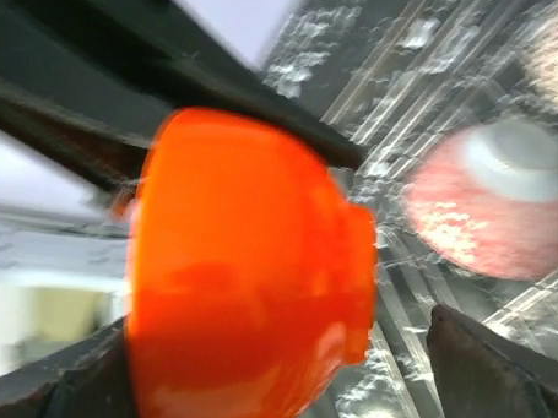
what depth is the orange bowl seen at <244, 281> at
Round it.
11 centimeters.
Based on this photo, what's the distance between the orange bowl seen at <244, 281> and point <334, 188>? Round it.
5 centimeters.
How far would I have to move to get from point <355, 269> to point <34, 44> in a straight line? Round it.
11 centimeters.
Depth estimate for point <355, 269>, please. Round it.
13 centimeters.
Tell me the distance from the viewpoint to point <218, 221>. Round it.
11 centimeters.
